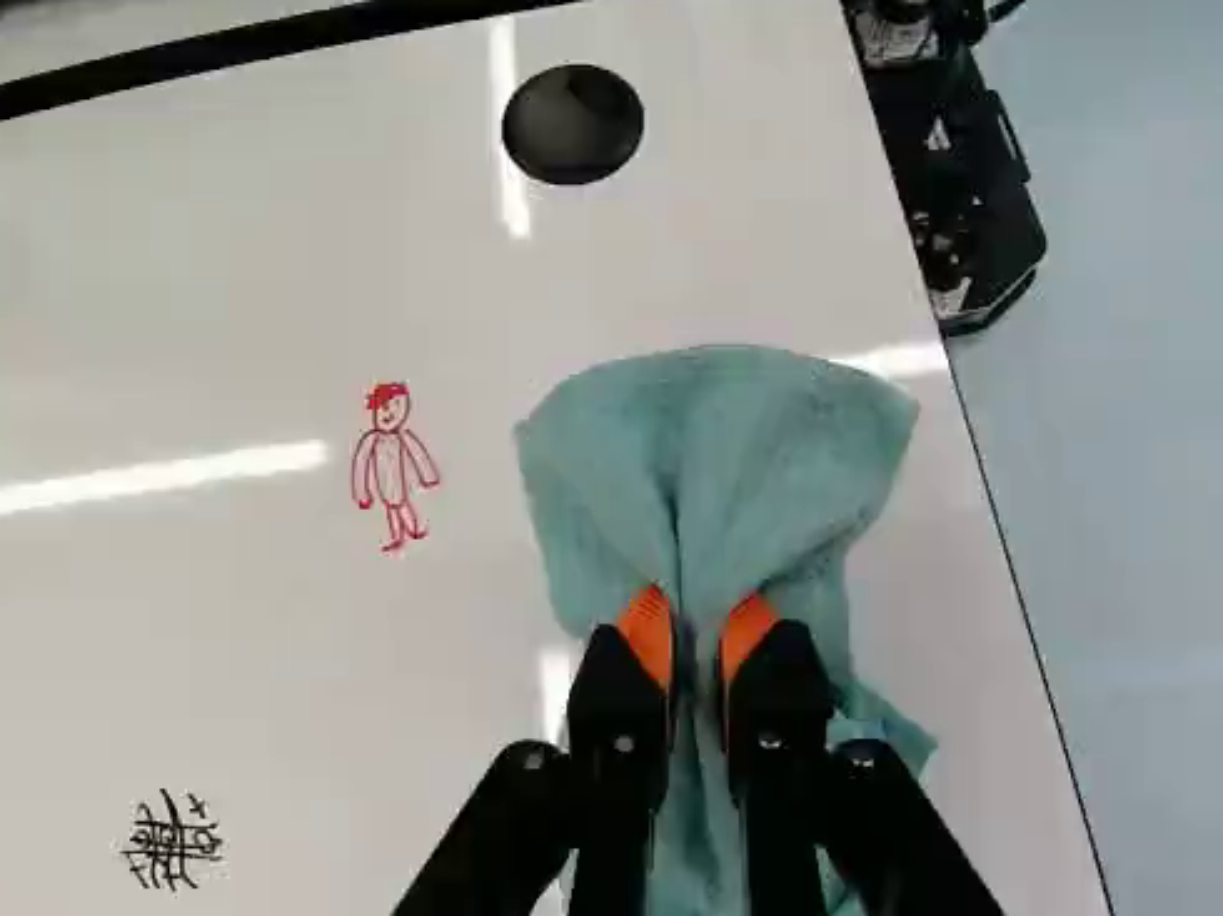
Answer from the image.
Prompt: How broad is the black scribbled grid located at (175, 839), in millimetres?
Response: 49 millimetres

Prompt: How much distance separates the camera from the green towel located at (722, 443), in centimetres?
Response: 18.0 centimetres

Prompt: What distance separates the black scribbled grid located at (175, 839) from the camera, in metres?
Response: 0.285 metres

